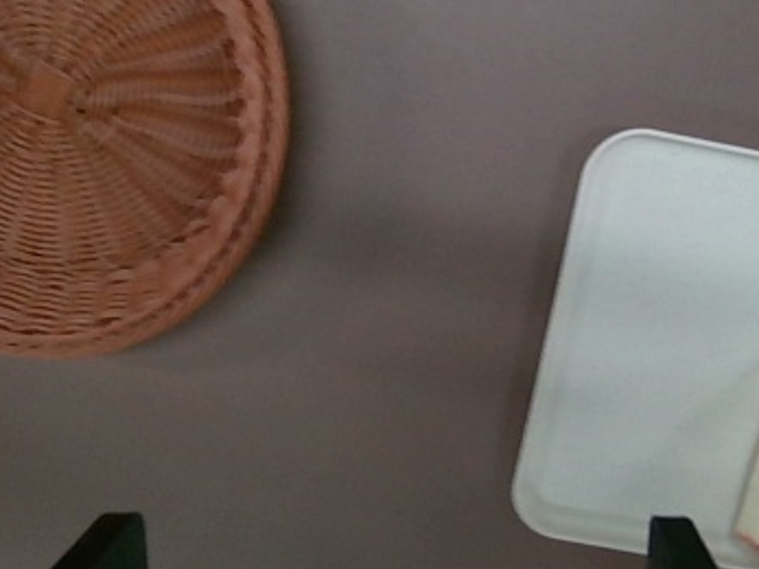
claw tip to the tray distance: 0.379 m
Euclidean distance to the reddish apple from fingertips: Not in this picture
